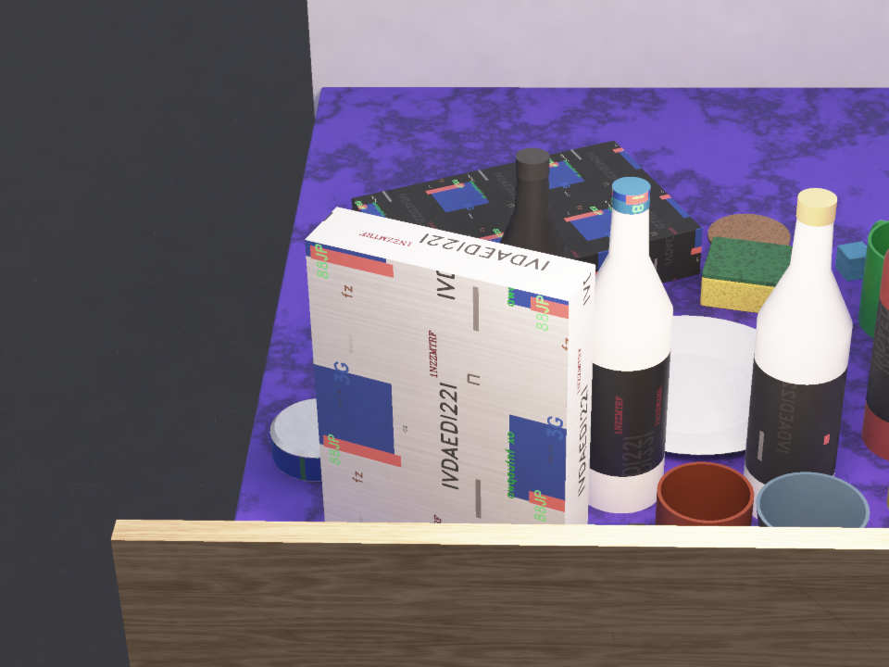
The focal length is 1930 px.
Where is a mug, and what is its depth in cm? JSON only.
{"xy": [872, 275], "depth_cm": 183.2}
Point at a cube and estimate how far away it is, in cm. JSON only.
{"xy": [851, 260], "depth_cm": 193.0}
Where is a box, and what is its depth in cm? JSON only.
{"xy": [448, 375], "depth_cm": 145.9}
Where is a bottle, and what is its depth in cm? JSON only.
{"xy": [629, 361], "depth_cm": 156.2}
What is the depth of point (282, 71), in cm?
383.7
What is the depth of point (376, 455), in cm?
153.7
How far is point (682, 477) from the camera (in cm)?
157.4
